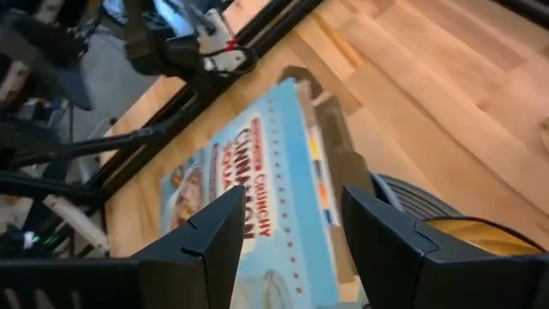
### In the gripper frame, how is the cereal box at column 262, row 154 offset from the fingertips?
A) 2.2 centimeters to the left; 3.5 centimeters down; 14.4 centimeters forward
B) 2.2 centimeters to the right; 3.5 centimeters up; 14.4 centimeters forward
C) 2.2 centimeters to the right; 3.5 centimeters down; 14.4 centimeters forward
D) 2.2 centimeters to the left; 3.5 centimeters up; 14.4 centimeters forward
A

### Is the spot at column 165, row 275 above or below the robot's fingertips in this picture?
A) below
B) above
A

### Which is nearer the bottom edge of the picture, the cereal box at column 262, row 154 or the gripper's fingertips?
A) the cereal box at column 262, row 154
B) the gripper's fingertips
B

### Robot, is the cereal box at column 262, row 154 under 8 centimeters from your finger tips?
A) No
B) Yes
A

